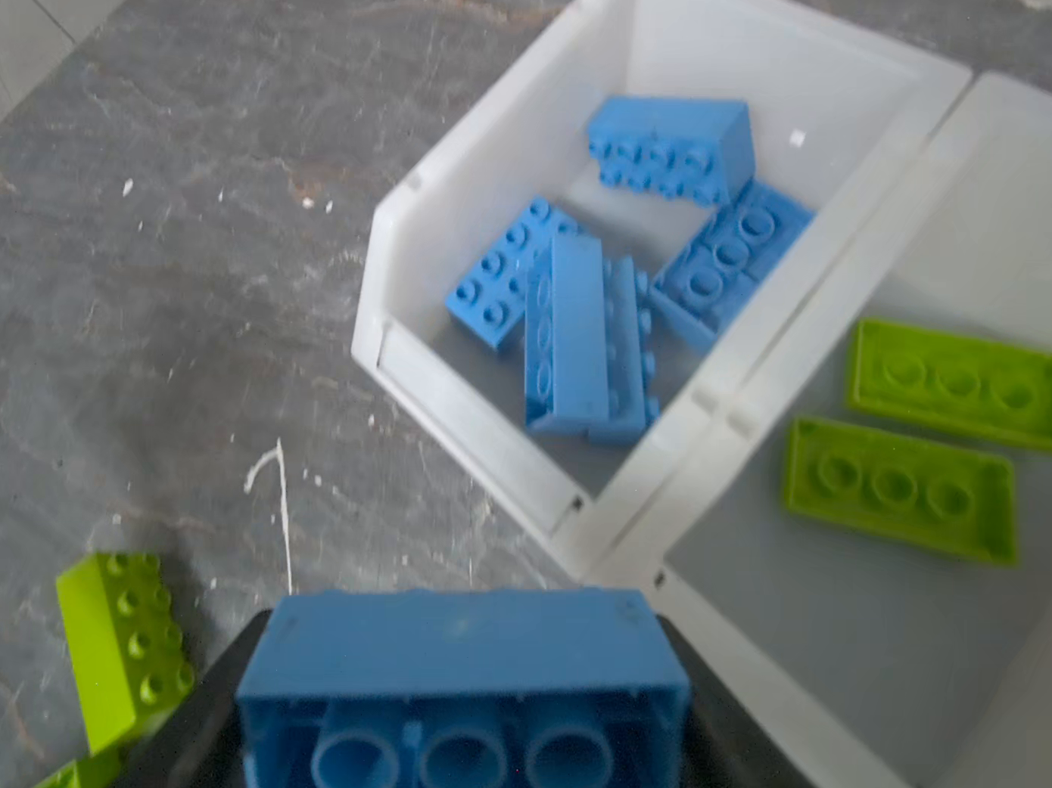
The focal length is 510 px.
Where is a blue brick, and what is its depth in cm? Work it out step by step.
Location: (486, 301)
Edge pixels: (470, 329), (560, 212)
Apparent span = √((560 - 470)² + (329 - 212)²) = 148 px
Actual span ≈ 6.3 cm
Depth = focal length · actual span / apparent span = 510 · 6.3 / 148 = 21.7 cm
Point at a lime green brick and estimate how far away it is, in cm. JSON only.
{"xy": [122, 635], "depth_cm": 19.4}
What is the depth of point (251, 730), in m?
0.066
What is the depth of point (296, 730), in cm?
6.9
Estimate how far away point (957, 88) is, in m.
0.146
